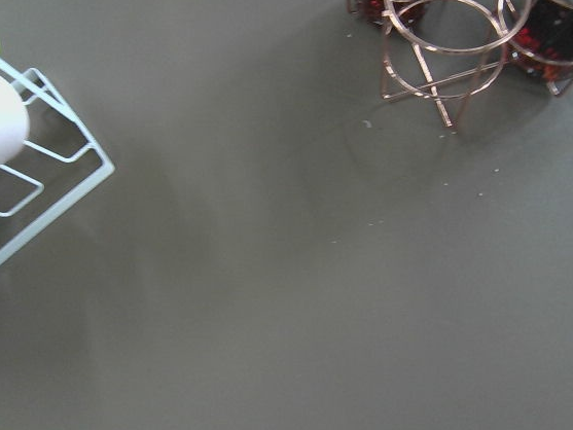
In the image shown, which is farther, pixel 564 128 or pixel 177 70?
pixel 177 70

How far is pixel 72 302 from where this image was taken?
0.400m

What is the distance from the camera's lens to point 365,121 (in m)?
0.401

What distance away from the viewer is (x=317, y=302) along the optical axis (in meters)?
0.371

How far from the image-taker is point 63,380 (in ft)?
1.266

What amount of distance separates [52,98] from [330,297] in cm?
31.5

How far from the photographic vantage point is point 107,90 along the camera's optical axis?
0.443 m

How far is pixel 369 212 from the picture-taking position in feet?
1.255

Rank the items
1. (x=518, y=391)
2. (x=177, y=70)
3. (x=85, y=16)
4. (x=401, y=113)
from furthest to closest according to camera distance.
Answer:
(x=85, y=16) > (x=177, y=70) > (x=401, y=113) > (x=518, y=391)

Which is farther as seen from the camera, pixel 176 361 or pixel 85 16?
pixel 85 16

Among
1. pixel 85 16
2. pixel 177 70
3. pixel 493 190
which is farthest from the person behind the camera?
pixel 85 16

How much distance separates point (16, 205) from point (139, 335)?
0.162 meters

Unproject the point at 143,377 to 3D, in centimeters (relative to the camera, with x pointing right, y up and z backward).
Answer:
(-11.2, -12.7, -37.7)

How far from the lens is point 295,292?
0.376 metres

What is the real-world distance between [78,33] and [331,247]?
1.053ft

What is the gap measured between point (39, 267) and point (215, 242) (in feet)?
0.508

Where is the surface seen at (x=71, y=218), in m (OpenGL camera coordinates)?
(-0.186, -0.003, -0.418)

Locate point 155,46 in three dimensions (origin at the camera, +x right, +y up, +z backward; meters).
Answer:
(-0.122, 0.157, -0.447)

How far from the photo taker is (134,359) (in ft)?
1.252

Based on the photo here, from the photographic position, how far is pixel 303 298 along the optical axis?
1.226ft

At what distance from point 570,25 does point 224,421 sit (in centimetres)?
37.3

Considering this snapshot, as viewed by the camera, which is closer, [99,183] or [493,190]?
[493,190]

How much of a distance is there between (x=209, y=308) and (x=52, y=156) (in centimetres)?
20.1
